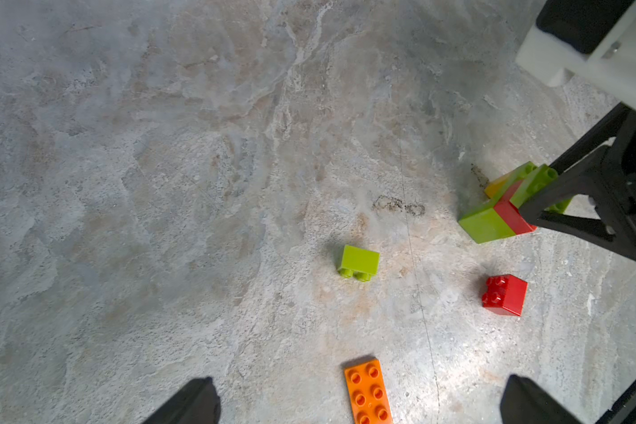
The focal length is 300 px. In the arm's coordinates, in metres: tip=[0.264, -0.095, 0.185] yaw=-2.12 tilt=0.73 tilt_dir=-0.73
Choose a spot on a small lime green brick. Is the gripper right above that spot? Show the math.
Small lime green brick: pixel (358, 265)
Spot straight below the gripper: (325, 333)
Gap right in the picture ~ 0.025 m
Gap up in the picture ~ 0.054 m
Picture right, in the arm's axes = (cos(yaw), sin(yaw)) = (cos(-2.12), sin(-2.12)) = (-0.522, -0.853)
Picture up, in the arm's axes = (-sin(yaw), cos(yaw)) = (0.853, -0.522)
Move = gap right * picture right + gap up * picture up = 0.025 * (-0.522, -0.853) + 0.054 * (0.853, -0.522) = (0.033, -0.050) m
New position = tip + move = (0.264, -0.095) + (0.033, -0.050) = (0.297, -0.145) m
Distance to move = sqrt(0.033**2 + (-0.050)**2) = 0.060 m
Lined up (within 0.02 m)? 0.060 >= 0.02, so no
